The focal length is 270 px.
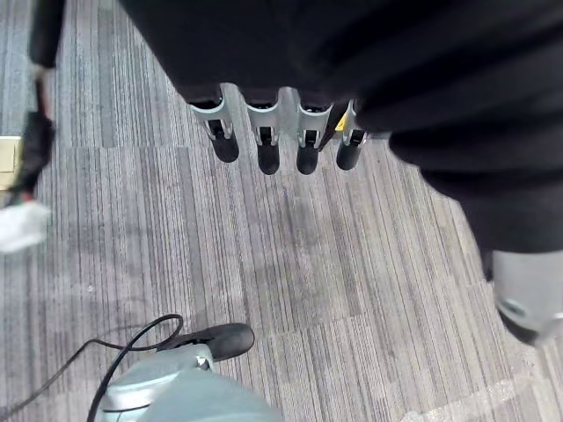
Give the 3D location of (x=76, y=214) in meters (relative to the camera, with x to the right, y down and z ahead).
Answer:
(-0.434, -0.029, 0.563)

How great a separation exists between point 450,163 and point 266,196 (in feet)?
2.070

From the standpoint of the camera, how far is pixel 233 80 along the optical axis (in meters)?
0.073

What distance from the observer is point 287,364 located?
23.94 inches

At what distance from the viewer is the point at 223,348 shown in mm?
546

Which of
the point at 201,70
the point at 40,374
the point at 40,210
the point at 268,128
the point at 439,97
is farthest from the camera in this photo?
the point at 40,374

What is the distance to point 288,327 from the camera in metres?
0.627

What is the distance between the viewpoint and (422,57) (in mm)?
47

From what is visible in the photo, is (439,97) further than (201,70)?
No

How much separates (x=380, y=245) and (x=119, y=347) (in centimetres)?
64.4

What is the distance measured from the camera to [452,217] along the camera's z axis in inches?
33.46

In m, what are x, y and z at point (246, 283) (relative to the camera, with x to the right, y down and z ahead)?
(-0.093, 0.127, 0.622)

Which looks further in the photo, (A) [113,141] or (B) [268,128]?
(A) [113,141]

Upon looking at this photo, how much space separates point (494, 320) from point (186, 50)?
3.353ft

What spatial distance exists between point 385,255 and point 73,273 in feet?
2.362

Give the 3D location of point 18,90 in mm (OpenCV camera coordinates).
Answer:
(-583, -300, 579)

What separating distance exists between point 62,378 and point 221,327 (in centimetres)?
29.1

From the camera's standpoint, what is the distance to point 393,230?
771 mm

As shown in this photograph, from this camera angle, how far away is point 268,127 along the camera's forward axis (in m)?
0.142

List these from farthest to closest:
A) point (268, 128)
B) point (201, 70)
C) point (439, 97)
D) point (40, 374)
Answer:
1. point (40, 374)
2. point (268, 128)
3. point (201, 70)
4. point (439, 97)

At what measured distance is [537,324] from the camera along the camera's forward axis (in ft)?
0.272

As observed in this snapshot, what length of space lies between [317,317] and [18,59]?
0.892 m

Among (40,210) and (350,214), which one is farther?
(350,214)
